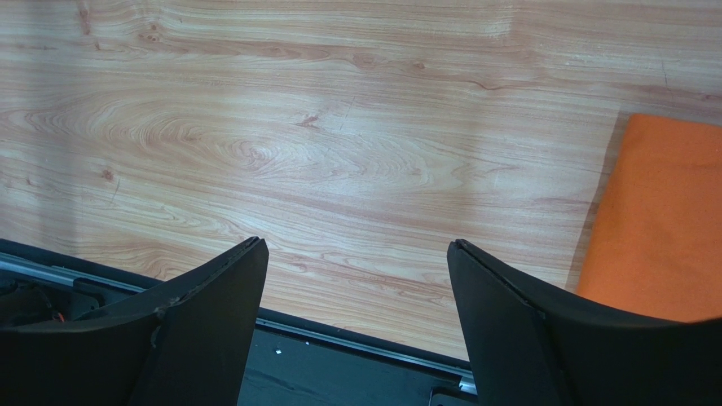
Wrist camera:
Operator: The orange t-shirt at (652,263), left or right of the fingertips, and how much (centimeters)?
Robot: right by 21.4
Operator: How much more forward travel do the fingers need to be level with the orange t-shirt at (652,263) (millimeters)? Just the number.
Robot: 49
